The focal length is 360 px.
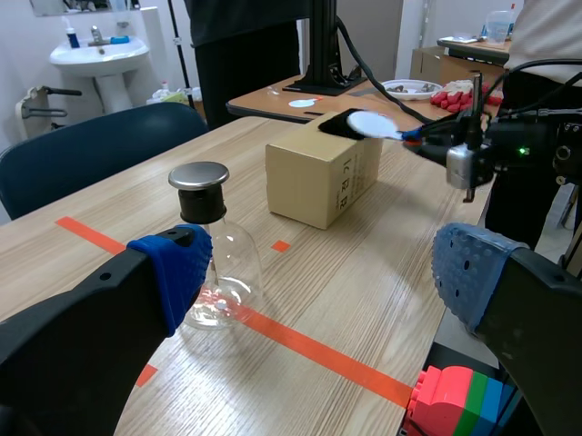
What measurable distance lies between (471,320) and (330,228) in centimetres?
39.1

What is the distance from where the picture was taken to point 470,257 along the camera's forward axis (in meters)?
0.100

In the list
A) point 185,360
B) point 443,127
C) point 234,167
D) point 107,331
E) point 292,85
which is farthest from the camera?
point 292,85

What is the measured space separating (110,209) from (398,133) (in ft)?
1.459

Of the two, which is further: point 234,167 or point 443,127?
point 234,167

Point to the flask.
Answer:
(214,273)

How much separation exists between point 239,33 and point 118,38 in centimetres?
158.8

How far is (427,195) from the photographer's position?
55.2 centimetres

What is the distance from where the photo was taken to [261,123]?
858mm

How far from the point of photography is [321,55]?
109.1 centimetres

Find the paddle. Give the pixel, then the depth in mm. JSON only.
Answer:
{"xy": [368, 123], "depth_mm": 503}

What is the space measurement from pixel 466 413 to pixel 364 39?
11.726 feet

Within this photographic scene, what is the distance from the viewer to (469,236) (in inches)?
3.95

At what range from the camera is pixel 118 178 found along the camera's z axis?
2.095ft

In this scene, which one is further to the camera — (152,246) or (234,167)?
(234,167)

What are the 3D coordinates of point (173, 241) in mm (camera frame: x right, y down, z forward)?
(-35, 5, 103)

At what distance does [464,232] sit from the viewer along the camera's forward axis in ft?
0.338

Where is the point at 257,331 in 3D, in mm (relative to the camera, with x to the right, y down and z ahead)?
(-35, 104, 350)

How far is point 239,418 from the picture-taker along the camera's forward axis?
28.0 cm
